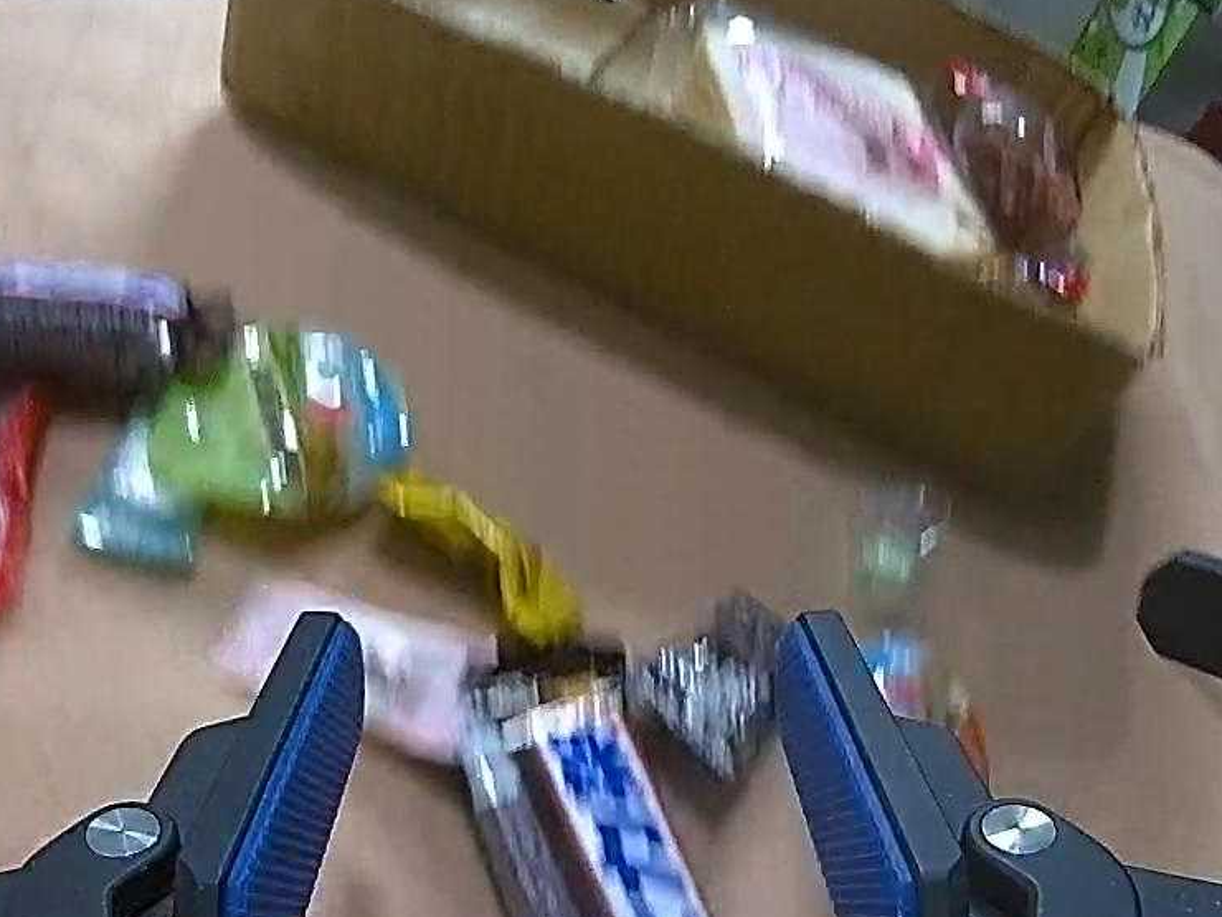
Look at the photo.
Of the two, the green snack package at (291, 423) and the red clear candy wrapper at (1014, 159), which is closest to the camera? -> green snack package
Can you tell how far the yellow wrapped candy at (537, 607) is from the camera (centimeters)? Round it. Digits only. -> 19
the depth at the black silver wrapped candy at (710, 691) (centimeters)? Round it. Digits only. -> 18
